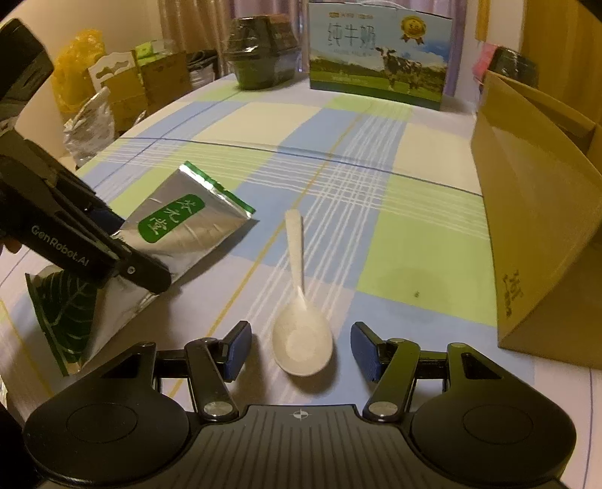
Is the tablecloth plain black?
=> No, it's checked.
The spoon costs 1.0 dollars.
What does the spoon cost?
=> The spoon costs 1.0 dollars.
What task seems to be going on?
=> Robot grippers seem to be handling items on a table, with one near a packet and another over a spoon.
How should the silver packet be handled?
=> Grip it gently so that it doesn't tear or burst.
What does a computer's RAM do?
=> RAM temporarily holds the data and programs that the computer is using.
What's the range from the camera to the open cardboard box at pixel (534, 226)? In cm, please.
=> It's 13.0 centimetres away.
